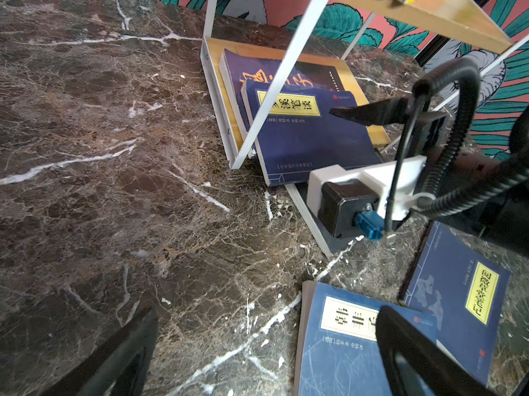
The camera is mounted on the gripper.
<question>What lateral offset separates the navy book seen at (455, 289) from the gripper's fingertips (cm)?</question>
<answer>About 29.2cm to the right, I think.</answer>
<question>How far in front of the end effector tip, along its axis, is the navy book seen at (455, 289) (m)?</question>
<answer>0.173m from the fingertips.</answer>
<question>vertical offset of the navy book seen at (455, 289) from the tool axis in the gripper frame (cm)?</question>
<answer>Shift 18.8cm down.</answer>
